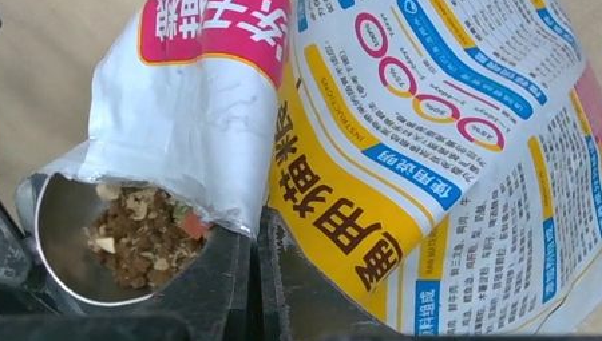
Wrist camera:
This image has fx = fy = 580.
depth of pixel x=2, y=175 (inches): 18.0
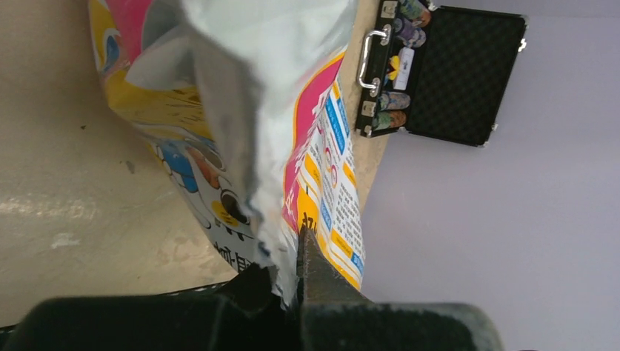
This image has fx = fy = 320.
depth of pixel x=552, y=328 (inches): 26.9
